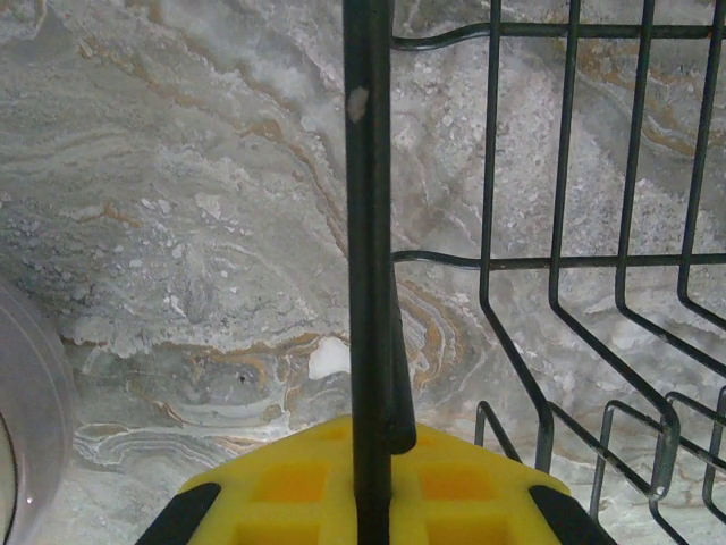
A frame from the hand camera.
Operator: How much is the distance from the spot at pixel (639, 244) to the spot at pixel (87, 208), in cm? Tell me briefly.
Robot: Straight line: 22 cm.
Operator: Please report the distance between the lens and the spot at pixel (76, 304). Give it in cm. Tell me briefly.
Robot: Looks like 16 cm.
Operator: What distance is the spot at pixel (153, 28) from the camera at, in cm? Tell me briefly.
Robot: Somewhere near 15 cm.
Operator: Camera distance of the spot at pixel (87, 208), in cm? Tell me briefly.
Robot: The camera is 16 cm from the spot at pixel (87, 208).
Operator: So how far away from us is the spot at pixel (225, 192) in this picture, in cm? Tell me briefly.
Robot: 16 cm from the camera.
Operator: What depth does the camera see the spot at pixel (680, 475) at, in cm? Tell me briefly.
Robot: Somewhere near 21 cm.
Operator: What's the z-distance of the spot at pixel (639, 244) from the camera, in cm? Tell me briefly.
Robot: 19 cm.
